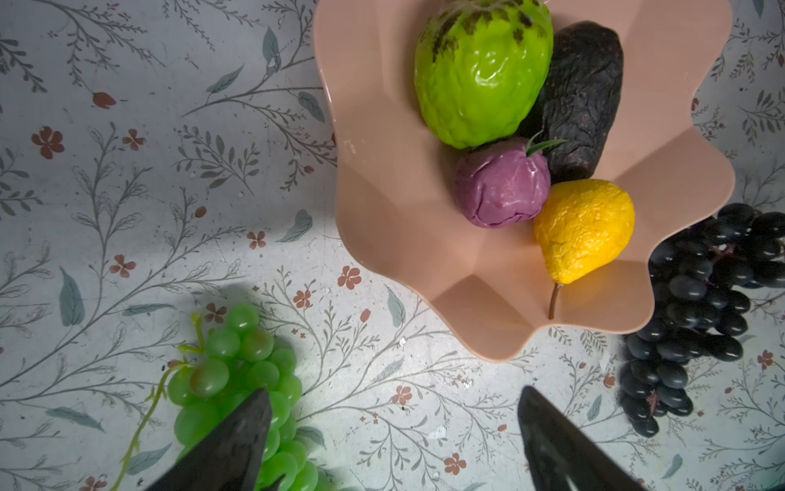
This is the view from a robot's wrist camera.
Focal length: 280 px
1. Looking at a transparency of this image from its reverse side, is the dark avocado to the right or left?
left
2. Suppose a toy car drives from the dark avocado straight to the photo's left side. Does it have to cross the middle of the photo?
yes
